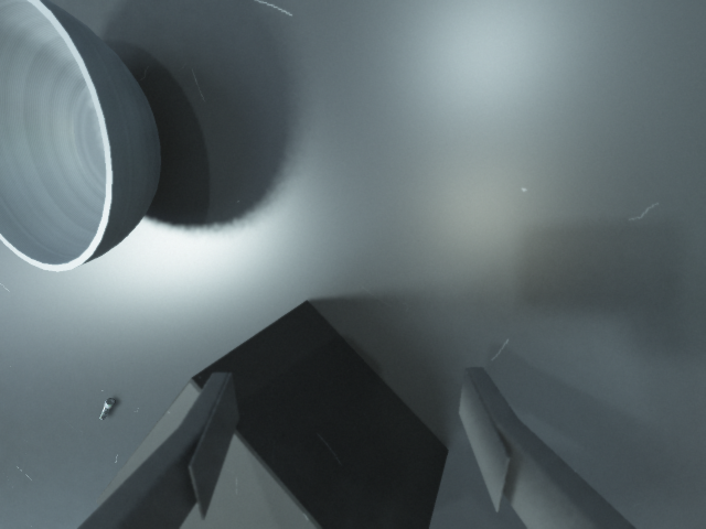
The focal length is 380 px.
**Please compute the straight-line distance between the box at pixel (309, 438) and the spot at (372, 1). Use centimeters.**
~15.3 cm.

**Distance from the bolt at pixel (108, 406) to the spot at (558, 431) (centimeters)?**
~28.1 cm.

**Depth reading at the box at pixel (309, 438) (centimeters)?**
~12.7 cm.

